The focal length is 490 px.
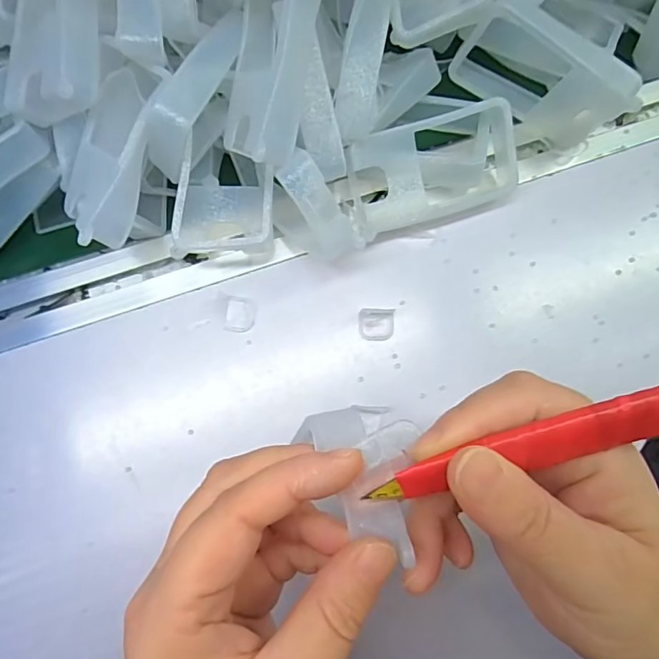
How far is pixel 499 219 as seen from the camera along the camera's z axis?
29.8 centimetres

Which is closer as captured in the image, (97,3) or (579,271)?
(97,3)

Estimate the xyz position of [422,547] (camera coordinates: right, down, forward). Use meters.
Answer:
(0.030, 0.071, 0.160)

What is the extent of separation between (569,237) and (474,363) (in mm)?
100

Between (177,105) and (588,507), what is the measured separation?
0.786 feet

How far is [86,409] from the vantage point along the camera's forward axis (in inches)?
10.70

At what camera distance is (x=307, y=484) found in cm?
14.0

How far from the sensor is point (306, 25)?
0.229 meters

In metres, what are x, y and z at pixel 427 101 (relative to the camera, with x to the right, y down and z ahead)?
(0.060, -0.140, 0.301)

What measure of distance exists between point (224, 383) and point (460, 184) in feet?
0.617

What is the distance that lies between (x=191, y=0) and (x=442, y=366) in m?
0.227

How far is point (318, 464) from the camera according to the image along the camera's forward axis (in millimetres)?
142

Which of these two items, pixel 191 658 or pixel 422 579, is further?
pixel 422 579

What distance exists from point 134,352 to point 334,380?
0.115m

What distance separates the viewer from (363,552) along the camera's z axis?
0.494 ft

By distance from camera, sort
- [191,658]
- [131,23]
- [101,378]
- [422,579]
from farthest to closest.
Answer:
1. [101,378]
2. [131,23]
3. [422,579]
4. [191,658]

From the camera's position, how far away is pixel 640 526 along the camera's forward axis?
144mm

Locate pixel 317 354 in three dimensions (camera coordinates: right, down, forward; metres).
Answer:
(-0.007, 0.014, 0.278)

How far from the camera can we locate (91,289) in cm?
29.5

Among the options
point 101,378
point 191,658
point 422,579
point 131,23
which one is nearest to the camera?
point 191,658

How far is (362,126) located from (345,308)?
3.88 inches

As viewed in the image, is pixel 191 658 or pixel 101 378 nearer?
pixel 191 658

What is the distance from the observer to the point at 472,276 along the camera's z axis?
0.957ft
